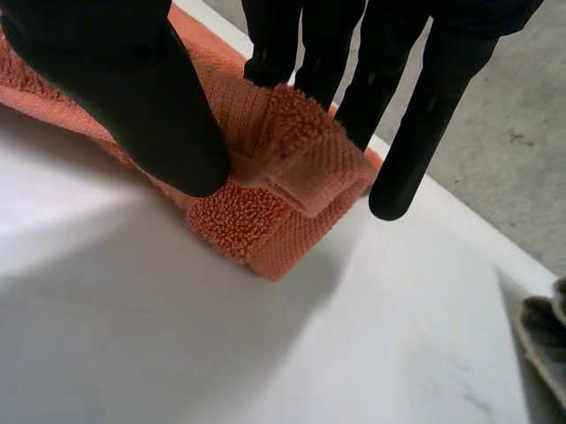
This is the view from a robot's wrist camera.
[request] Guess how far the spot at (552, 248) is from the lens.
[reply] 46.6 cm.
[request] What's the range from the camera to the spot at (514, 79)?
[reply] 43.1 cm.
[request] How far away from the viewer does the spot at (487, 125) sit?
[reply] 45.8 cm.
